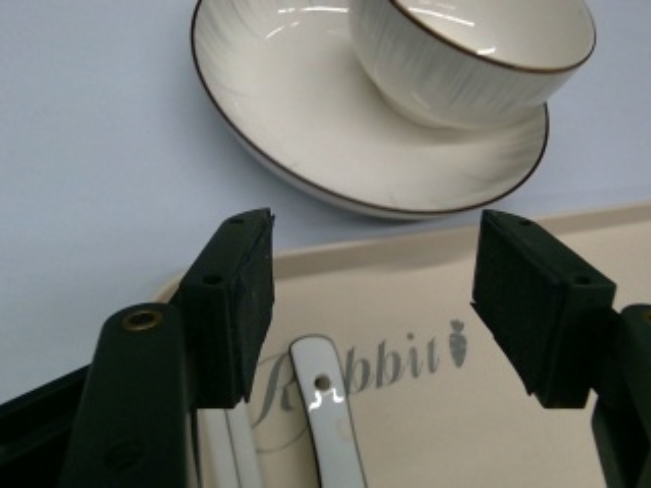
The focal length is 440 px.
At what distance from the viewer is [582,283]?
0.07 m

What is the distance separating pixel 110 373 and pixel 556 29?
0.24m

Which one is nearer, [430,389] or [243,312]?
[243,312]

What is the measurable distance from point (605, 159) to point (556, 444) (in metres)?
0.18

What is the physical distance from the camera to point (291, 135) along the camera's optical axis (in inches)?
8.46

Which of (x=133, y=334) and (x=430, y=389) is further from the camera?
(x=430, y=389)

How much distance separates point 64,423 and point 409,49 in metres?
0.16

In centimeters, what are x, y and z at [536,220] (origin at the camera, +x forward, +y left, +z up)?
(21.3, -10.4, 1.2)

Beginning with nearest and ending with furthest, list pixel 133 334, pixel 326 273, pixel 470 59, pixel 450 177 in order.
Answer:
1. pixel 133 334
2. pixel 470 59
3. pixel 326 273
4. pixel 450 177

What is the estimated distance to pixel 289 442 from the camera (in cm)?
15.3

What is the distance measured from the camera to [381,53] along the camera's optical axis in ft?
0.61

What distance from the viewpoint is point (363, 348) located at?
0.17 m

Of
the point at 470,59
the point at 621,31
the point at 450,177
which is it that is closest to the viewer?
the point at 470,59

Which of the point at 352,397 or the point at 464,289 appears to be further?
the point at 464,289

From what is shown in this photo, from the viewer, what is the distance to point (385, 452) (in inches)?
6.21

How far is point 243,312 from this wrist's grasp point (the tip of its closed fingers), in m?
0.04

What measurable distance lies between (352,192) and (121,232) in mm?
100

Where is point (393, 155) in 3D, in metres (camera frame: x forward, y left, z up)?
(0.222, -0.035, 0.045)

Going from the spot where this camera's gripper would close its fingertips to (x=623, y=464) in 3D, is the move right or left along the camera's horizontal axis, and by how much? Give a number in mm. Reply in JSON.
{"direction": "right", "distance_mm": 30}

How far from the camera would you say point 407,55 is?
0.17 meters

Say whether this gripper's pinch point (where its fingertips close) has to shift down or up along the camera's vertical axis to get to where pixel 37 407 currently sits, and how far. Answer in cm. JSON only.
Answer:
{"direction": "down", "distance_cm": 2.3}

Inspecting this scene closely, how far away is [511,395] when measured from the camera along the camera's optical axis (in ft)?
0.58

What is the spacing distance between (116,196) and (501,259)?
0.515 feet

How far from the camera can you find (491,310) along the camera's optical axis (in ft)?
0.32

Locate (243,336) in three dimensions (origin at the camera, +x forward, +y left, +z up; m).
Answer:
(0.081, 0.015, -0.017)

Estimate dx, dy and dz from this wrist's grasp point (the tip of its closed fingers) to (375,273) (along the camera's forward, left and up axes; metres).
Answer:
(0.080, -0.007, -0.011)

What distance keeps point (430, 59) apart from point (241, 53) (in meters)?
0.10
